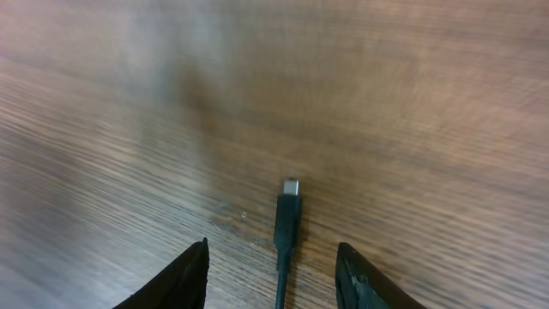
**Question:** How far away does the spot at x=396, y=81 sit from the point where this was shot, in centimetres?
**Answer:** 12.7 cm

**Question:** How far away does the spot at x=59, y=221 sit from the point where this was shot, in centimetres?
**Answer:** 16.9 cm

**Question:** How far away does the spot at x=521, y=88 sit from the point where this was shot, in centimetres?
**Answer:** 11.2 cm

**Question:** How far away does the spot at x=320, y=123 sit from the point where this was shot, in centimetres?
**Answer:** 13.3 cm

